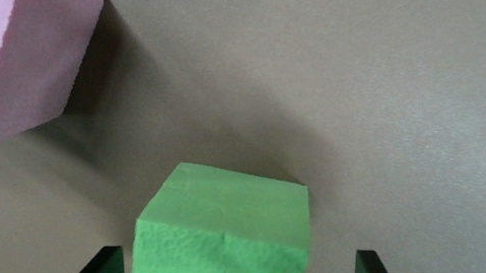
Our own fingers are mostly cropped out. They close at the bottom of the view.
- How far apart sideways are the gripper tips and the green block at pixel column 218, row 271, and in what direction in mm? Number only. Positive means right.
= -5
